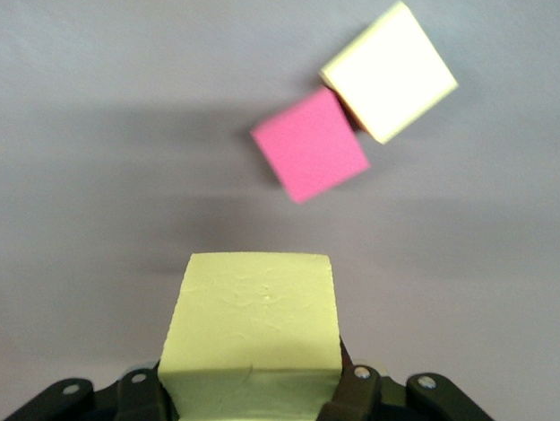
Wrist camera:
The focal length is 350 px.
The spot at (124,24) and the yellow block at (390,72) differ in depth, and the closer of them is the yellow block at (390,72).
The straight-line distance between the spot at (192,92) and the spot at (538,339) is 42.1 cm.
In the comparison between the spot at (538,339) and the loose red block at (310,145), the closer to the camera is the loose red block at (310,145).
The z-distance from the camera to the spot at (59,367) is 40.6 cm.
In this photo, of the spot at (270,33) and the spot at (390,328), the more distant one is the spot at (390,328).
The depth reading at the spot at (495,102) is 27.8 cm.
